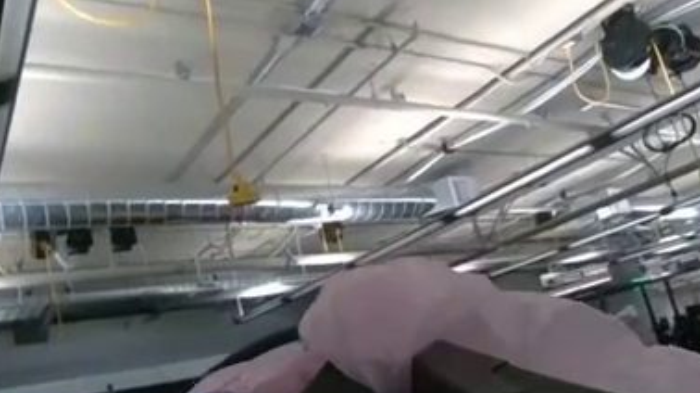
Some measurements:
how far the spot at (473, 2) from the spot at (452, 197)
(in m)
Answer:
Approx. 1.99 meters
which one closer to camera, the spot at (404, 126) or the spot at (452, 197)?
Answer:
The spot at (404, 126)
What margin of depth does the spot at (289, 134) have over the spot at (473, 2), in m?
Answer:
Approx. 0.74 meters
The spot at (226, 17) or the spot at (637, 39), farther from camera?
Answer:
The spot at (637, 39)
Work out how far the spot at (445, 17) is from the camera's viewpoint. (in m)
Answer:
Approx. 3.15 meters
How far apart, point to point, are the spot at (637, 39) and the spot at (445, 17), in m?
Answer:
Approx. 1.14 meters
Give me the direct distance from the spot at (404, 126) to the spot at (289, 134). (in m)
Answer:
Approx. 0.78 meters
